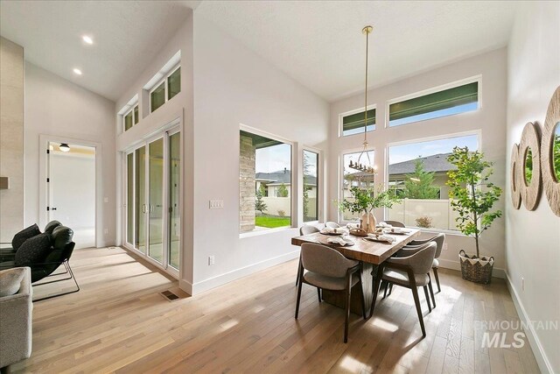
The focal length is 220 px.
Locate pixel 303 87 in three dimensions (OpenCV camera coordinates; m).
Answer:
(0.52, -2.22, 4.85)

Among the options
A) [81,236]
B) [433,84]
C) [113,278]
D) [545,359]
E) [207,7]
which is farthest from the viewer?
[81,236]

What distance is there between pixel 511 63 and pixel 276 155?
384 centimetres

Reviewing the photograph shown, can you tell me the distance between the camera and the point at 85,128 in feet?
17.0

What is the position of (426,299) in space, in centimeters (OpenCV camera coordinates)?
(169, 130, 251)

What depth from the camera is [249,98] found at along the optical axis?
3641mm

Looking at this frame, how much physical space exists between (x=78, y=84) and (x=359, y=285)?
713 cm

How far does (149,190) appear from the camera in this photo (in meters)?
4.27

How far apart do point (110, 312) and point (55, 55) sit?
4.92m

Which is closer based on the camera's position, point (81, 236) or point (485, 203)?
point (485, 203)

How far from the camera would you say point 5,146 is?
386cm

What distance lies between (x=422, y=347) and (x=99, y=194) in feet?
22.1

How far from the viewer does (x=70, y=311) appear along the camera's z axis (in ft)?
8.20

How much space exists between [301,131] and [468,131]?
2.99 metres

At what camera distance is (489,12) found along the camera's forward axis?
2885mm

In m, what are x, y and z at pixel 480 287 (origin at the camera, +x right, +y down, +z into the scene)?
(2.87, 1.44, 3.11)

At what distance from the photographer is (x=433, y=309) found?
2521 mm

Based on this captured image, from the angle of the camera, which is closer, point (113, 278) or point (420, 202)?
point (113, 278)

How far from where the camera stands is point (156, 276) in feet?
11.6

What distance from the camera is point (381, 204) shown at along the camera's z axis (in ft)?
9.42

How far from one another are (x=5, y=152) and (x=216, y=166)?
13.2ft

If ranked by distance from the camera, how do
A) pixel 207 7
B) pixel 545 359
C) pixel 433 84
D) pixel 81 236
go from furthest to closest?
pixel 81 236
pixel 433 84
pixel 207 7
pixel 545 359

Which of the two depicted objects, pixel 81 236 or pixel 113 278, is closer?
pixel 113 278
